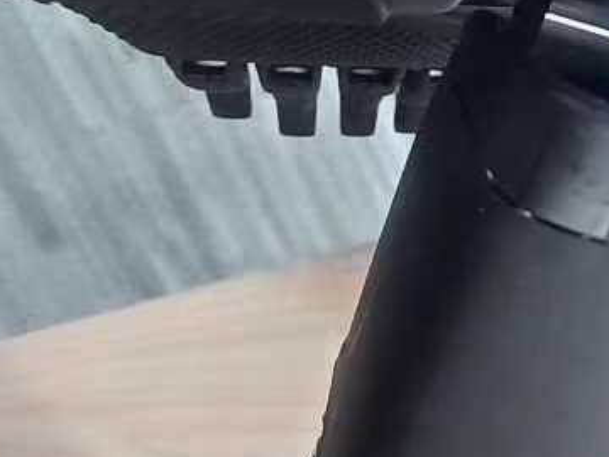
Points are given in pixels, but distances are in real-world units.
est. distance pixel 159,391 to pixel 384,298 = 275 millimetres
greater camera distance (pixel 159,391, pixel 384,298) = Pixel 159,391
camera depth of pixel 220,346 = 251 millimetres
